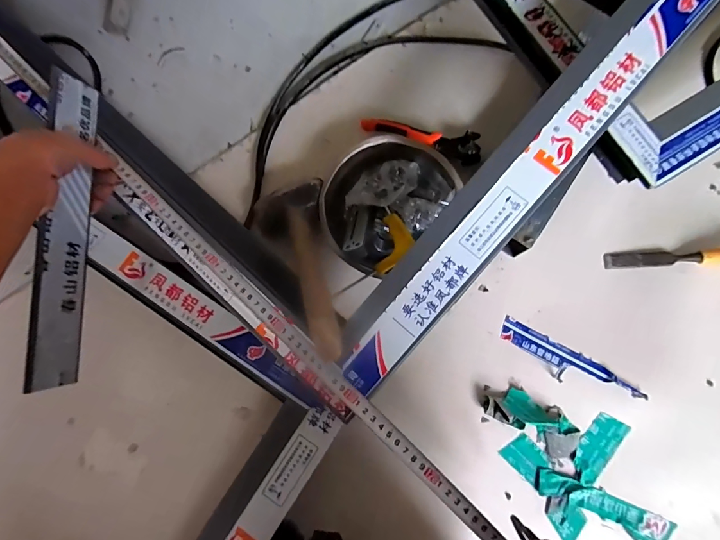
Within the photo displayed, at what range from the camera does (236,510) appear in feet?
1.268

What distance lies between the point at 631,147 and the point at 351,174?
12.67 inches

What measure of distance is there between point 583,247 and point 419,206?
251 millimetres

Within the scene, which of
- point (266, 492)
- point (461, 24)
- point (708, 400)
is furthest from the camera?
point (461, 24)

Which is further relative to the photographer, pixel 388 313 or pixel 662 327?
pixel 662 327

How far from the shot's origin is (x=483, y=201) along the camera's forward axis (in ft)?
1.148

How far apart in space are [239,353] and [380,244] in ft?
0.716

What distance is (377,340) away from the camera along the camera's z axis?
35.4 centimetres

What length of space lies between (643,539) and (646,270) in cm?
33.7

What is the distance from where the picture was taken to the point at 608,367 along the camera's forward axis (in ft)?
1.599

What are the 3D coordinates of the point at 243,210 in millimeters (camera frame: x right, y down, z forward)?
(-165, -85, 524)

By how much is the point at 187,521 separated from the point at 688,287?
71.8 centimetres

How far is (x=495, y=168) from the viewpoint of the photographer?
35.0 centimetres

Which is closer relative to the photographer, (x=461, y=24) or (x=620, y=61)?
(x=620, y=61)

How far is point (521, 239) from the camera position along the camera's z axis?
0.463 m

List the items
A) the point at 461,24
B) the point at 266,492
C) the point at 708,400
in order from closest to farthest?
the point at 266,492
the point at 708,400
the point at 461,24

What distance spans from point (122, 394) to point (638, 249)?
0.724m

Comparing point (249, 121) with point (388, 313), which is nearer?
point (388, 313)

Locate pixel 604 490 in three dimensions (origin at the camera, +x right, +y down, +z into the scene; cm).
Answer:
(30.8, 27.7, 46.5)

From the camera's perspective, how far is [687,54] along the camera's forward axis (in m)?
0.586

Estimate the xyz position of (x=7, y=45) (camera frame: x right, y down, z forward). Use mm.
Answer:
(-425, -270, 446)

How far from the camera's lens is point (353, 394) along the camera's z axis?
35.0 cm

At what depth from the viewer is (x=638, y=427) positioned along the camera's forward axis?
1.563ft
